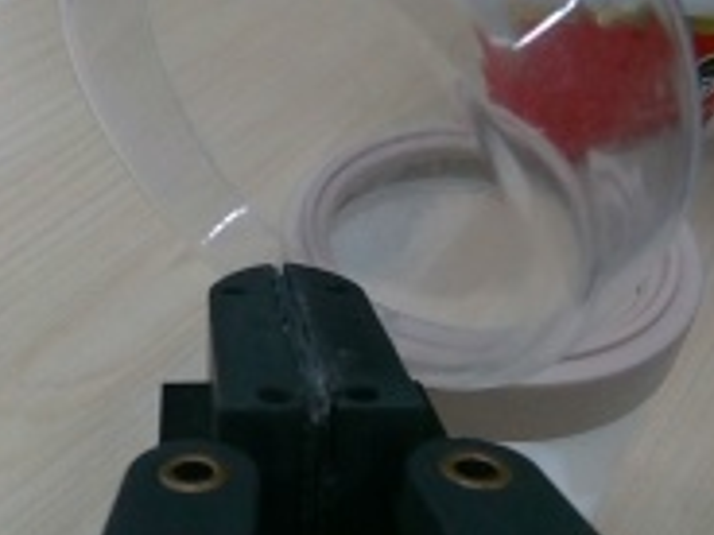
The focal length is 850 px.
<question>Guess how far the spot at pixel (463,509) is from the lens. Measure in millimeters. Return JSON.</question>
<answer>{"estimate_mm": 69}</answer>
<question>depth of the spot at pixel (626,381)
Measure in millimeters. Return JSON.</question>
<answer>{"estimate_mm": 153}</answer>
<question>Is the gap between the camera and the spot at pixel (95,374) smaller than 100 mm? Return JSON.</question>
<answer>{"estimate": false}</answer>
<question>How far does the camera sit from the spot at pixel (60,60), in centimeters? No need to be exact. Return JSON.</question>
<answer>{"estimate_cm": 40}</answer>
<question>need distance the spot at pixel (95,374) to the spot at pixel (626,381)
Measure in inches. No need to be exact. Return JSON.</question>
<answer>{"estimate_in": 6}</answer>
